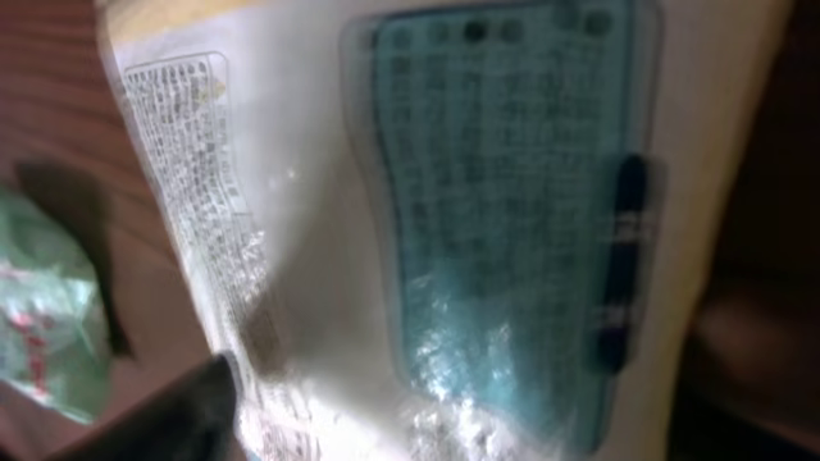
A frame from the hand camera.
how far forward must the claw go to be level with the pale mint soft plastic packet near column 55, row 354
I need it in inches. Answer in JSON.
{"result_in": 3.2}
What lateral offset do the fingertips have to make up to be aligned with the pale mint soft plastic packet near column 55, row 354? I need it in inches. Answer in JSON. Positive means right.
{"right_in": -6.6}
